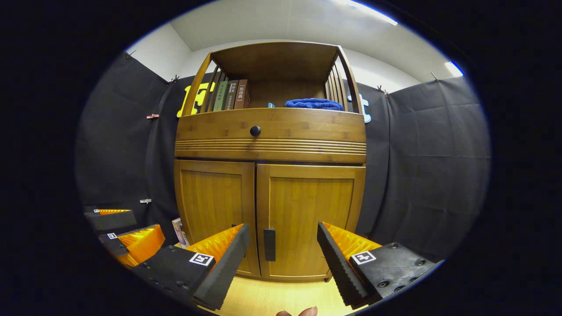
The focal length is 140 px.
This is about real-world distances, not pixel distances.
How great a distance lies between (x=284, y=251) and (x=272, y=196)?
198 mm

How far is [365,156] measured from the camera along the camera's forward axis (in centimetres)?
31.2

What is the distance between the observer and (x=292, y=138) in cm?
32.3

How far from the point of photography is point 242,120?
0.330 meters

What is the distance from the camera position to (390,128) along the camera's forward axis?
0.896m

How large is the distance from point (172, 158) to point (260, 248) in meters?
0.815

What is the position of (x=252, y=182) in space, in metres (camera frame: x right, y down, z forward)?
(-0.070, 0.058, 0.327)

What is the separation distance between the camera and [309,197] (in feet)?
1.051

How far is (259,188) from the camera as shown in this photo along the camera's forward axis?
12.79 inches

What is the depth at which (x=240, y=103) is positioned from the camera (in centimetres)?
56.4

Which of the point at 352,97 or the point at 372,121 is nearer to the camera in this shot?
the point at 352,97

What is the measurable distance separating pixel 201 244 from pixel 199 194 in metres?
0.300

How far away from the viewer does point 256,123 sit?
1.077 feet

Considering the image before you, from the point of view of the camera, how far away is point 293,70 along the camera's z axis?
60.1cm

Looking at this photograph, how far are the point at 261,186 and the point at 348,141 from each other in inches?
9.74

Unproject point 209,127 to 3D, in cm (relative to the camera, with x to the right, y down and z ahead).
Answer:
(-19.4, -10.1, 33.0)

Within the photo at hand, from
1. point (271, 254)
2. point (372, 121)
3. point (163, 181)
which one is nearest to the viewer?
point (271, 254)

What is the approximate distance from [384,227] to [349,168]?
105.3 cm

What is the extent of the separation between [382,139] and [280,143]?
99.1cm

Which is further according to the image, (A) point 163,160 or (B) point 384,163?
(B) point 384,163

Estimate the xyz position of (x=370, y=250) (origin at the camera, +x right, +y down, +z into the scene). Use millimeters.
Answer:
(60, 69, 63)

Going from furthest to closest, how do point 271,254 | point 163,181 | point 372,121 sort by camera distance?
point 372,121
point 163,181
point 271,254

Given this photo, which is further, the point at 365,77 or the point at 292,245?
the point at 365,77
